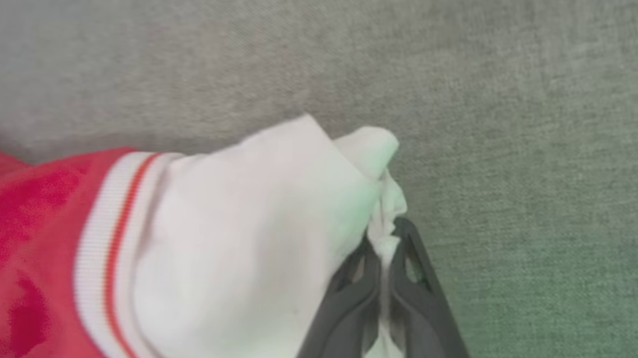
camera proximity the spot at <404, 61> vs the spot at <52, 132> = The spot at <404, 61>.
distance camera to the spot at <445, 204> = 11 centimetres.
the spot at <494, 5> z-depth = 10 centimetres.
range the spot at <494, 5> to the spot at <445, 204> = 6 centimetres.
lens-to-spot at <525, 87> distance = 10 centimetres.
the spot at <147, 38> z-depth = 15 centimetres.
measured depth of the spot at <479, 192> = 11 centimetres.
